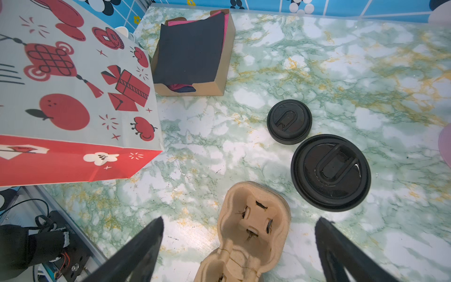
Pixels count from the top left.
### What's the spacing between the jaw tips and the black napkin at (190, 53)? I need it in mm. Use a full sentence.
Measured at the fingertips, my distance to the black napkin at (190, 53) is 416 millimetres.

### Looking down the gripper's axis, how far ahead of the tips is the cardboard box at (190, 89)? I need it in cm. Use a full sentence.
Along the tool axis, the cardboard box at (190, 89) sits beyond the tool tip by 35 centimetres.

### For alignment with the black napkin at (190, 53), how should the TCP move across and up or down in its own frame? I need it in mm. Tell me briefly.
Shift 116 millimetres left and 89 millimetres up.

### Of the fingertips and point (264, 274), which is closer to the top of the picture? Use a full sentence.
The fingertips are closer to the top edge than point (264, 274).

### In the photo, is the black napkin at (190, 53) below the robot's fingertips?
No.

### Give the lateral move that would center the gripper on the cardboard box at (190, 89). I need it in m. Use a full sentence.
The lateral shift required before the jaws line up with the cardboard box at (190, 89) is 0.11 metres left.

